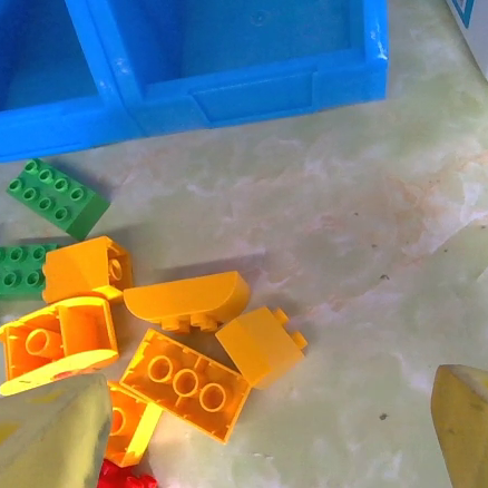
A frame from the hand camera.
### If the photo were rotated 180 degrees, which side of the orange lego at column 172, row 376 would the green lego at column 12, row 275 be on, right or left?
right

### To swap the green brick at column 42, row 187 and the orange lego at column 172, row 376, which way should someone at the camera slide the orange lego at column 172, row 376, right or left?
left

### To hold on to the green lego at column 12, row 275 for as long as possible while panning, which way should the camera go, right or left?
left

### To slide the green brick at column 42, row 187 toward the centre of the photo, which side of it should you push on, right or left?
left

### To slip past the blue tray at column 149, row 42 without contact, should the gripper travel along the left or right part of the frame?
right

